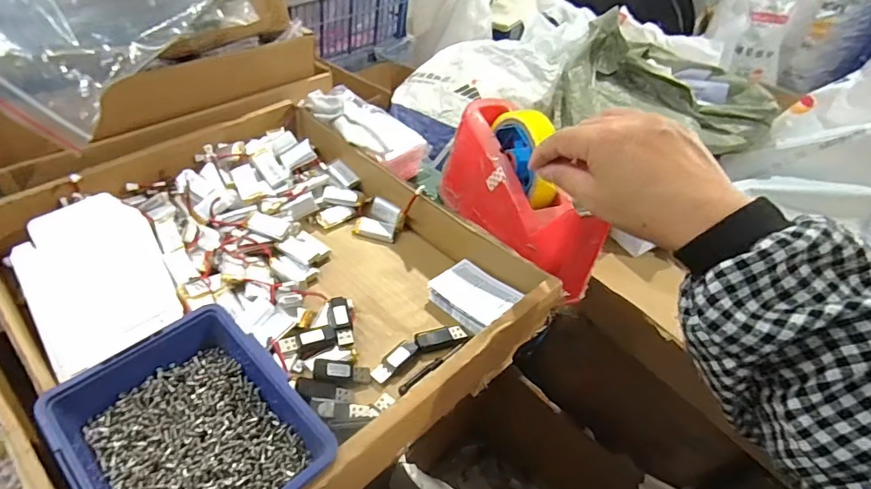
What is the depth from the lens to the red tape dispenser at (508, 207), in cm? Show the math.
Opposite edges: (455, 134), (601, 251)
Real span across the view ~ 17.5 cm
Span in pixels = sqrt((601 - 455)**2 + (251 - 134)**2) = 187 px
Focal length ~ 470 px
Depth = focal length * real span / span in pixels = 470 * 17.5 / 187 = 44.0 cm
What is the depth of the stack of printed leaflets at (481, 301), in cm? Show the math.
Opposite edges: (443, 271), (501, 316)
Real span across the view ~ 6.5 cm
Span in pixels = sqrt((501 - 443)**2 + (316 - 271)**2) = 73 px
Depth = focal length * real span / span in pixels = 470 * 6.5 / 73 = 41.8 cm
